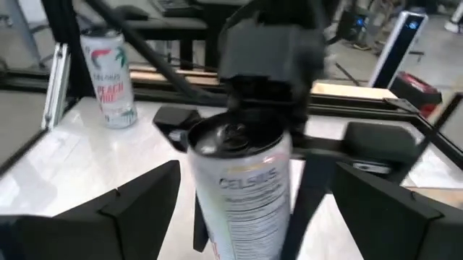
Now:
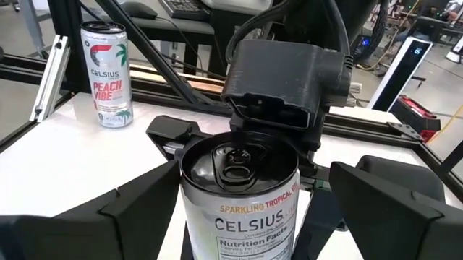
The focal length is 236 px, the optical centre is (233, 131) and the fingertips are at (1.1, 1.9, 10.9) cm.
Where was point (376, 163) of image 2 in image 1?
[359, 127]
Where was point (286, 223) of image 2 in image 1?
[280, 180]
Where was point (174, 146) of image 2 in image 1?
[179, 131]
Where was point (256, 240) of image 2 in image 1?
[255, 195]
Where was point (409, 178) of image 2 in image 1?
[389, 138]
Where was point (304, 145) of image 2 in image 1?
[294, 118]
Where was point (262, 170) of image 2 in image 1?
[256, 140]
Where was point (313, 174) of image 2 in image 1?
[305, 144]
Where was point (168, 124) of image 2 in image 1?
[171, 111]
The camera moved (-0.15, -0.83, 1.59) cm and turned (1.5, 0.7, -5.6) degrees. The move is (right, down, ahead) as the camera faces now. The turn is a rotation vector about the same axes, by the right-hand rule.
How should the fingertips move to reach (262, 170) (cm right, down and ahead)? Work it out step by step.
Same point in image 1: (256, 140)
Lens distortion: small
With the camera's turn undone = (256, 140) rotated by (-1.5, -0.7, 5.6) degrees = (252, 148)
Disparity in y = 148 - 170 = -22 px
Pixels from centre = 148 - 131 = 17 px
Depth = (focal length * move down - pixels from centre * move ahead) / disparity = (236 * (-0.83) - 17 * 1.59) / (-22) = (-195.88 - 27.03) / (-22) = -222.91 / (-22) = 10.1 cm
Right of the camera = (x - centre x) * depth / focal length = (262 - 233) * 10.1 / 236 = 1.2 cm
Down from the camera = (y - centre y) * depth / focal length = (170 - 131) * 10.1 / 236 = 1.7 cm
Offset = (right, down, depth) - fingertips = (1.2, 1.7, 10.1) - (1.1, 1.9, 10.9) = (0.1, -0.2, -0.8) cm
If I closed now, would that point be between the fingertips? yes
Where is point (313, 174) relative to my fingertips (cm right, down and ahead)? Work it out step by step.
Same point in image 1: (305, 144)
Lens distortion: small
With the camera's turn undone = (305, 144) rotated by (-1.5, -0.7, 5.6) degrees = (300, 157)
Disparity in y = 157 - 174 = -17 px
Pixels from centre = 157 - 131 = 26 px
Depth = (focal length * move down - pixels from centre * move ahead) / disparity = (236 * (-0.83) - 26 * 1.59) / (-17) = (-195.88 - 41.34) / (-17) = -237.22 / (-17) = 14.0 cm
Right of the camera = (x - centre x) * depth / focal length = (313 - 233) * 14.0 / 236 = 4.7 cm
Down from the camera = (y - centre y) * depth / focal length = (174 - 131) * 14.0 / 236 = 2.6 cm
Offset = (right, down, depth) - fingertips = (4.7, 2.6, 14.0) - (1.1, 1.9, 10.9) = (3.6, 0.7, 3.1) cm
If I closed now, would that point be between the fingertips? no
